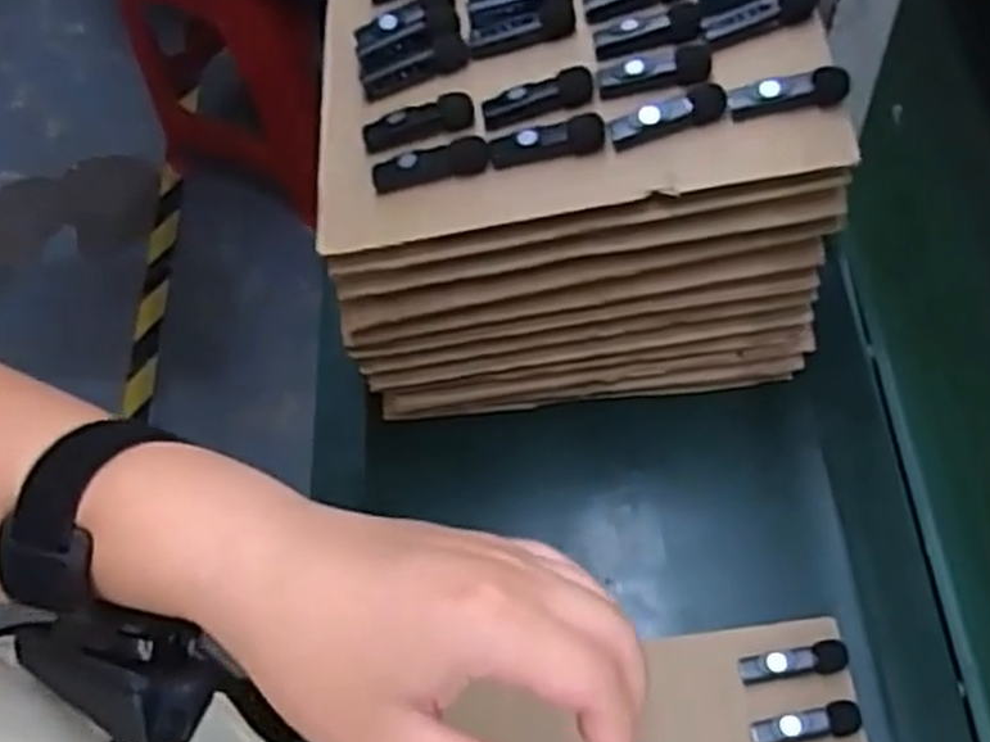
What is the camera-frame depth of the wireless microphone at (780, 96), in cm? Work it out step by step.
Opposite edges: (727, 103), (850, 82)
Real span parallel to the image plane: about 6.8 cm
Span in the image = sqrt((850 - 727)^2 + (103 - 82)^2) = 125 px
Focal length: about 960 px
Distance from the camera = focal length * real span / span in the image = 960 * 6.8 / 125 = 52.2 cm
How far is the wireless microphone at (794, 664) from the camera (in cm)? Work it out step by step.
Opposite edges: (739, 674), (848, 652)
Real span parallel to the image plane: about 6.8 cm
Span in the image = sqrt((848 - 739)^2 + (674 - 652)^2) = 111 px
Distance from the camera = focal length * real span / span in the image = 960 * 6.8 / 111 = 58.8 cm
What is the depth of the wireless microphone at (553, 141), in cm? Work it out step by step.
Opposite edges: (489, 154), (605, 130)
Real span parallel to the image plane: about 6.5 cm
Span in the image = sqrt((605 - 489)^2 + (154 - 130)^2) = 118 px
Distance from the camera = focal length * real span / span in the image = 960 * 6.5 / 118 = 52.9 cm
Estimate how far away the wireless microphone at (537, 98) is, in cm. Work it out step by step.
Opposite edges: (482, 114), (593, 81)
Real span parallel to the image plane: about 6.5 cm
Span in the image = sqrt((593 - 482)^2 + (114 - 81)^2) = 116 px
Distance from the camera = focal length * real span / span in the image = 960 * 6.5 / 116 = 53.8 cm
